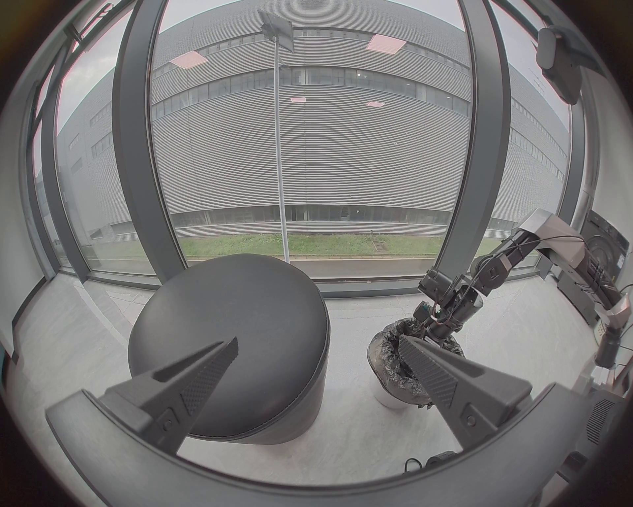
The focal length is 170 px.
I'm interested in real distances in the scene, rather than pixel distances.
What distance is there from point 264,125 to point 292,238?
1.470 ft

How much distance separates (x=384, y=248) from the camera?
0.760 meters

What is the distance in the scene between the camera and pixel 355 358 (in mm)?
549

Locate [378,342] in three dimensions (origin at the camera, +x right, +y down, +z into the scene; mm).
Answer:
(159, 225, 396)

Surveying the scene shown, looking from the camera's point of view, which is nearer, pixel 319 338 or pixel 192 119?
pixel 319 338

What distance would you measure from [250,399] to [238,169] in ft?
2.172

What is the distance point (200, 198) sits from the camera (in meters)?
0.596

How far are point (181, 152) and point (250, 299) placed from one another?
26.93 inches

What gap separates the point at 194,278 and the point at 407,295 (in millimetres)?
876

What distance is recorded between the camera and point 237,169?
555 millimetres

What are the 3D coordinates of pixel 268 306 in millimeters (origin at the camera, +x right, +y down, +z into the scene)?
(-61, 66, 207)

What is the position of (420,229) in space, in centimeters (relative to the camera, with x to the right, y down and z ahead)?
(48.1, -11.5, 71.5)

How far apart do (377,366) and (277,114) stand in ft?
2.576

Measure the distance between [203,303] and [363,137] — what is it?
66.0cm

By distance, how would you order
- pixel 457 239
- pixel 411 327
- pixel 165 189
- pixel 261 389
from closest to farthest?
1. pixel 261 389
2. pixel 411 327
3. pixel 165 189
4. pixel 457 239

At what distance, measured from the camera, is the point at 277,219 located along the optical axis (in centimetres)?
66.6

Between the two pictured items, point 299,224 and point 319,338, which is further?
point 299,224

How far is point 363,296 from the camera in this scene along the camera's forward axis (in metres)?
0.790

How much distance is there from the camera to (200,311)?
0.194 m

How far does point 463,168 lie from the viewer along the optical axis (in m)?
0.562

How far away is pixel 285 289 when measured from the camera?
23.2 centimetres

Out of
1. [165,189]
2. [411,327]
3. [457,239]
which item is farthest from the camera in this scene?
[457,239]

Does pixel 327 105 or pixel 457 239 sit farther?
pixel 457 239
